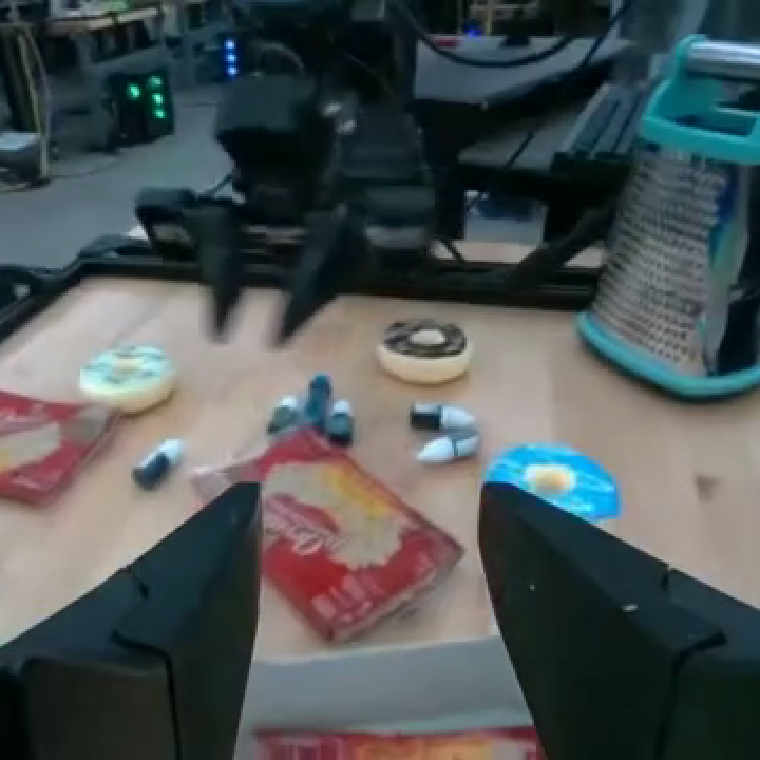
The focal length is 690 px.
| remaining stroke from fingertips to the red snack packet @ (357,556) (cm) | 25.4 |
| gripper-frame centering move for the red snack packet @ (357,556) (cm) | right 2.0 / down 18.0 |
